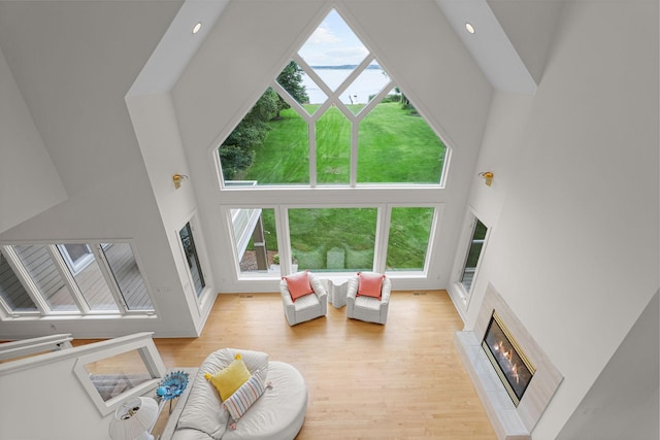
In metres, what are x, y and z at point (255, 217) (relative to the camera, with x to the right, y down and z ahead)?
(-1.52, -0.04, 6.40)

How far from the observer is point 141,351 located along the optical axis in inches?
174

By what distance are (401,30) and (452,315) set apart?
5206 mm

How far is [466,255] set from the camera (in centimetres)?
641

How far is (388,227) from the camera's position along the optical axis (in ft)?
21.0

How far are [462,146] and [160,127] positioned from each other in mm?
4897

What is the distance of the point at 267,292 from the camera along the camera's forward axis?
6965 mm

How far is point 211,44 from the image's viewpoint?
183 inches

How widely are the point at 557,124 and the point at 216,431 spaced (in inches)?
216

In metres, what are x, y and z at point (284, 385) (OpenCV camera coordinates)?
(-0.65, 2.35, 4.46)

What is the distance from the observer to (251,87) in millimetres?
5020

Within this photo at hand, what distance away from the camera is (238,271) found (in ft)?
22.4

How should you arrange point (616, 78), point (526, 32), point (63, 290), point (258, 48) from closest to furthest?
point (616, 78)
point (526, 32)
point (258, 48)
point (63, 290)

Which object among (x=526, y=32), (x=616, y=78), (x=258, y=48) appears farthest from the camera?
(x=258, y=48)

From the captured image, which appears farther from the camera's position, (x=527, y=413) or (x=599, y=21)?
(x=527, y=413)

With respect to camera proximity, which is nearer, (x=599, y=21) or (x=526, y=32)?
(x=599, y=21)

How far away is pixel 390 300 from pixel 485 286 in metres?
2.08

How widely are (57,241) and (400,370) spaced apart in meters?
5.84

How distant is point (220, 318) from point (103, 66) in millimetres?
4606

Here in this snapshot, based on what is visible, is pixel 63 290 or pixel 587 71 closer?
pixel 587 71

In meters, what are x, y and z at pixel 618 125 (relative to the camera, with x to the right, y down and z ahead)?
(2.62, -0.86, 2.86)

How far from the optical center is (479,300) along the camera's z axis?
549 centimetres

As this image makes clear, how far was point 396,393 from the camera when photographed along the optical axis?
15.9 ft
